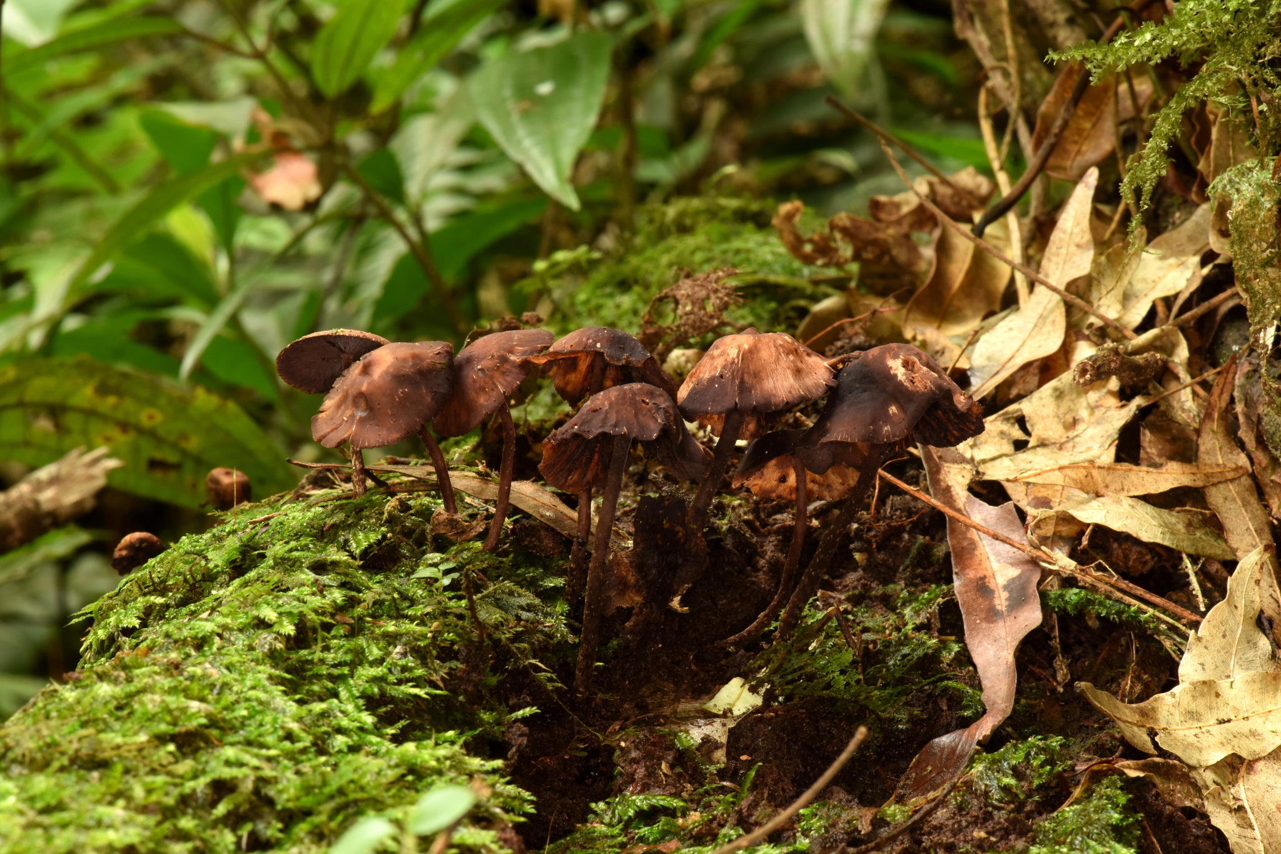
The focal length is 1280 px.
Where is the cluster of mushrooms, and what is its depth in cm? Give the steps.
Pixel: (651, 419)
Edges: (282, 378), (974, 434)
Size in the image = √((974 - 282)² + (434 - 378)²) = 694 px
Real size ≈ 12.4 cm
Distance from the camera = focal length · real size / size in the image = 1280 · 12.4 / 694 = 22.9 cm
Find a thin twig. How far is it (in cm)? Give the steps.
Pixel: (1047, 556)
Edges: (881, 474), (1201, 620)
Size in the image = √((1201 - 881)² + (620 - 474)²) = 352 px
Real size ≈ 6.8 cm
Distance from the camera = focal length · real size / size in the image = 1280 · 6.8 / 352 = 24.7 cm
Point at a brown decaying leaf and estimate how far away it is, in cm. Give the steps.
Pixel: (981, 615)
Edges: (958, 774), (964, 461)
Size in the image = √((964 - 958)² + (774 - 461)²) = 313 px
Real size ≈ 6.0 cm
Distance from the camera = focal length · real size / size in the image = 1280 · 6.0 / 313 = 24.5 cm
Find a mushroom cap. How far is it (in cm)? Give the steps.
Pixel: (892, 405)
Edges: (810, 428), (971, 397)
Size in the image = √((971 - 810)² + (428 - 397)²) = 164 px
Real size ≈ 2.8 cm
Distance from the camera = focal length · real size / size in the image = 1280 · 2.8 / 164 = 21.9 cm
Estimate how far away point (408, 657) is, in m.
0.22
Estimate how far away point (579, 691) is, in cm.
23.9
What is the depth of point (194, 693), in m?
0.20
